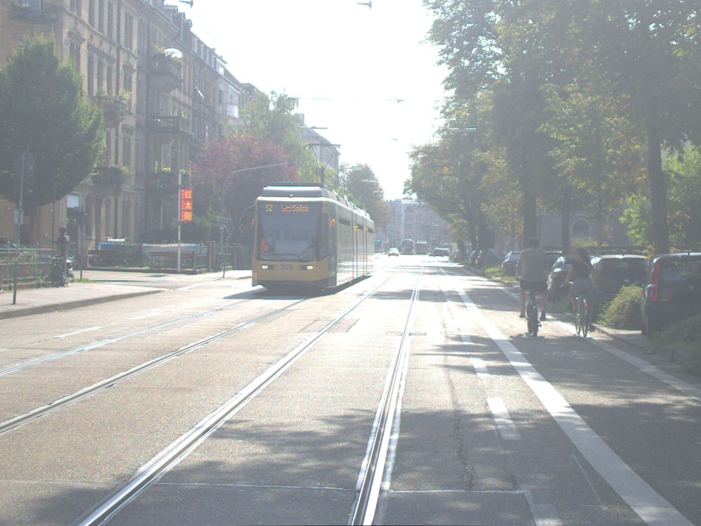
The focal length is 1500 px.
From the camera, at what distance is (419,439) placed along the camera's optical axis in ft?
39.9

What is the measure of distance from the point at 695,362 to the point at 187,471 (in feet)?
38.2

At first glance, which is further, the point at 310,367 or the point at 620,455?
the point at 310,367

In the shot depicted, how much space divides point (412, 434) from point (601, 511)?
3.60 m

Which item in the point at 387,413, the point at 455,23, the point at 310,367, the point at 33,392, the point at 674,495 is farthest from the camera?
the point at 455,23

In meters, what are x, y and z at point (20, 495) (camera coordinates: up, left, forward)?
(-1.40, 2.00, 9.13)

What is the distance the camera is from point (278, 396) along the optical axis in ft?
50.8

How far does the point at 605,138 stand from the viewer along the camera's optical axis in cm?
4038

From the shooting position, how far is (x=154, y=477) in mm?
10122

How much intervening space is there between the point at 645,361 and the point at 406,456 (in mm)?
11100

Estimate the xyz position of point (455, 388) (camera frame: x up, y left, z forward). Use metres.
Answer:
(-1.36, -1.15, 16.47)

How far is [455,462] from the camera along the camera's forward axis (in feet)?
35.6

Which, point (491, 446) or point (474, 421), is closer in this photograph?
point (491, 446)

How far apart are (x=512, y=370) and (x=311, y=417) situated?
6.21 m

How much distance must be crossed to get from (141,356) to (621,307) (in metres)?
14.3

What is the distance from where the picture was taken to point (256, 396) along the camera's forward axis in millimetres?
15532

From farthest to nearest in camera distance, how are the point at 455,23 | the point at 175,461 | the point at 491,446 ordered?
the point at 455,23, the point at 491,446, the point at 175,461

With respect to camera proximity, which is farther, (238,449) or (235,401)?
(235,401)

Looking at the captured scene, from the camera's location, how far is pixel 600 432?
1280 cm

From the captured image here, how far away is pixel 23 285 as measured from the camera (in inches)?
1634

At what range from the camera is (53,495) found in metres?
9.03

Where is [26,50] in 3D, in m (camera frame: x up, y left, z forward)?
(9.81, 15.06, 69.84)

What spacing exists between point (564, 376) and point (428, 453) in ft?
25.1
